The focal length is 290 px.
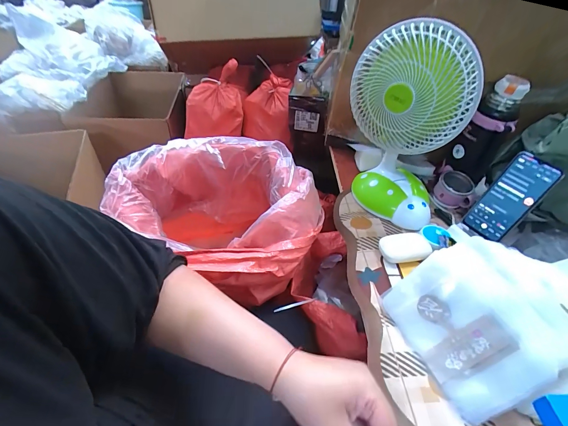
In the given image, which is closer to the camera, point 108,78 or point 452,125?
point 452,125

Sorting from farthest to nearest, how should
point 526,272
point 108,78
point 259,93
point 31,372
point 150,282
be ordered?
point 108,78 → point 259,93 → point 526,272 → point 150,282 → point 31,372

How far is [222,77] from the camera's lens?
0.995 metres

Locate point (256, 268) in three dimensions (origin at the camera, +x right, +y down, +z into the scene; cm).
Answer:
(-4.7, 9.5, 50.1)

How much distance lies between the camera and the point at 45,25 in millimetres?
1297

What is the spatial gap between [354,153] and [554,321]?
0.547m

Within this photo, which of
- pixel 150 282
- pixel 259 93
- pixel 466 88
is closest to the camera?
pixel 150 282

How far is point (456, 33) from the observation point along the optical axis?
0.443 metres

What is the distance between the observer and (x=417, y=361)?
1.335 ft

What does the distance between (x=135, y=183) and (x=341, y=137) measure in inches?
20.40

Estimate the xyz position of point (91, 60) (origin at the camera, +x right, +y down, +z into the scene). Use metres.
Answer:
(-0.904, -0.716, 1.377)

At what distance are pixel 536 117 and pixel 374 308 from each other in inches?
21.40

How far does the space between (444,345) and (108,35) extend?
78.39 inches

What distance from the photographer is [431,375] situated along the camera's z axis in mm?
395

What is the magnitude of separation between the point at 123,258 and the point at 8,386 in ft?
0.443

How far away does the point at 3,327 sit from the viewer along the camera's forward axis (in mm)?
181

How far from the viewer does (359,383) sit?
28.1 centimetres

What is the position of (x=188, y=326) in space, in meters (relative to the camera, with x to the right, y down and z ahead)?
(-0.108, 0.128, 0.332)

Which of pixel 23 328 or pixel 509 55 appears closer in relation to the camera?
pixel 23 328

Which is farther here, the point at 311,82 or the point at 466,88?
the point at 311,82

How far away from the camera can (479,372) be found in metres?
0.366

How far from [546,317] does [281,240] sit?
381 millimetres

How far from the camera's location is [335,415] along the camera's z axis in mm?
263
